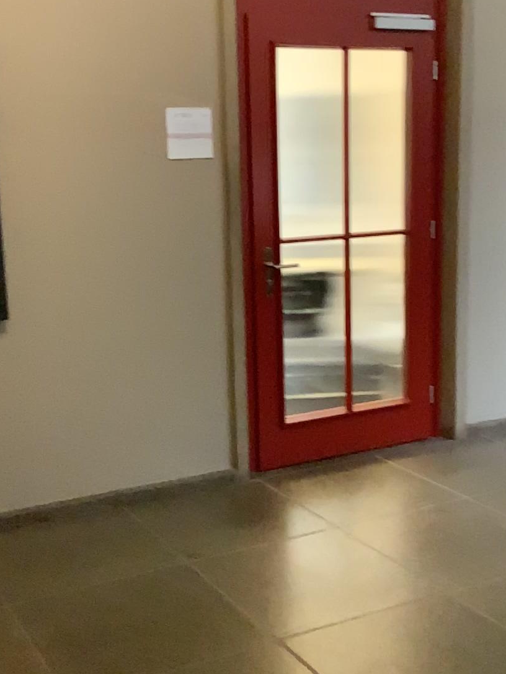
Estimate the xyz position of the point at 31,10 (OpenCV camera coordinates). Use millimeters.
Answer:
(-864, -1277, 3846)

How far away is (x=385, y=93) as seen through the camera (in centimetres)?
477

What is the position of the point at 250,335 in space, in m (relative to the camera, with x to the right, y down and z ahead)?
(-0.01, -0.01, 4.53)

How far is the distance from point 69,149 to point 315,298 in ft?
4.67

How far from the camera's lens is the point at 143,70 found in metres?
4.11

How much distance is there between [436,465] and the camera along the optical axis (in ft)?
15.6

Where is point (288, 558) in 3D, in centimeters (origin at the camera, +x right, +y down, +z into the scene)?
(13, 84, 372)

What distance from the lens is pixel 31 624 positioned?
3.23 meters

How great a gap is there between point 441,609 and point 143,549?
1.19 m

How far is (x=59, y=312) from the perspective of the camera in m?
4.09

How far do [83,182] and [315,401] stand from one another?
5.36ft

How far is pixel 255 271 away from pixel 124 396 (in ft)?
2.69

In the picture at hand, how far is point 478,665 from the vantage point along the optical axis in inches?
115

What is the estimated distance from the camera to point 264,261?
451 cm

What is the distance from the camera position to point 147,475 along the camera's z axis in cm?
440

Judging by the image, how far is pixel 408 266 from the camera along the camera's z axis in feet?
16.2
